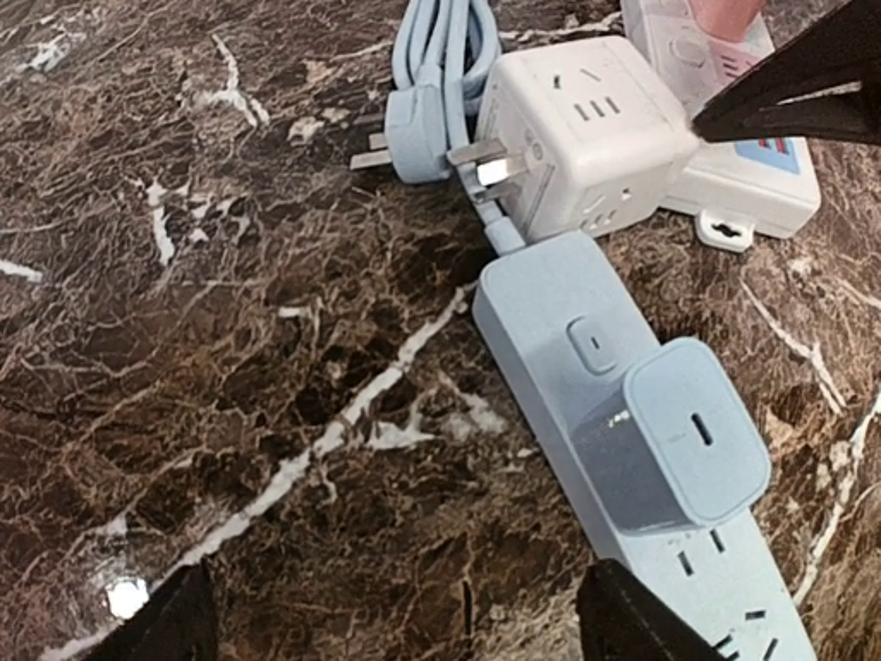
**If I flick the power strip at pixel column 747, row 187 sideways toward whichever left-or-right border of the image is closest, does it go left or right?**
right

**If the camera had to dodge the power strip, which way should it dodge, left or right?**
left

